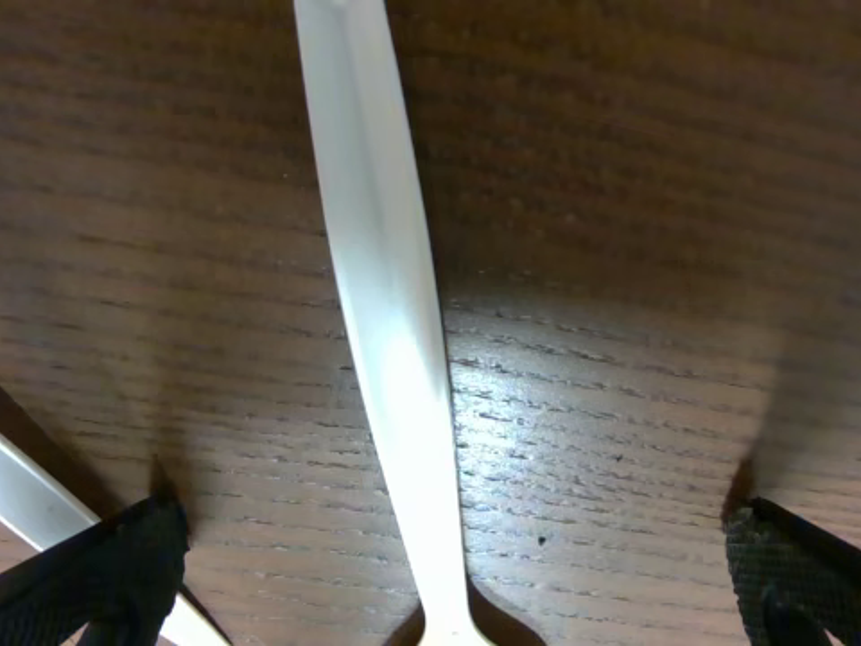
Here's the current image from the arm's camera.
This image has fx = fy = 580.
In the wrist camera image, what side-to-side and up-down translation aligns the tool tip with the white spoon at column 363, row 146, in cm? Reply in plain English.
0.8 cm to the left and 6.2 cm up to line up with the white spoon at column 363, row 146.
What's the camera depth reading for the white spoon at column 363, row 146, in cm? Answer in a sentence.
The white spoon at column 363, row 146 sits about 6.3 cm away.
